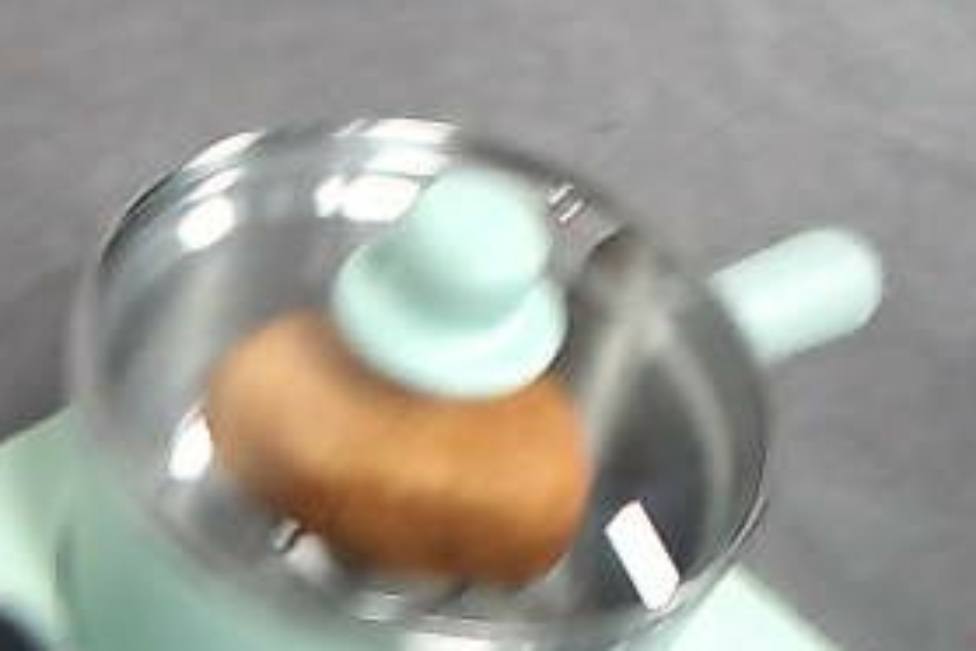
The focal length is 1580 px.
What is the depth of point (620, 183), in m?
0.64
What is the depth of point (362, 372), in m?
0.35
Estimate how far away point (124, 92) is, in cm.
61.8
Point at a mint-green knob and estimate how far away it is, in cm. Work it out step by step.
Position in the image: (449, 306)
Opposite edges: (383, 372), (543, 225)
Size in pixels = √((543 - 383)² + (372 - 225)²) = 217 px
Physical size ≈ 4.4 cm
Depth = focal length · physical size / size in pixels = 1580 · 4.4 / 217 = 32.0 cm
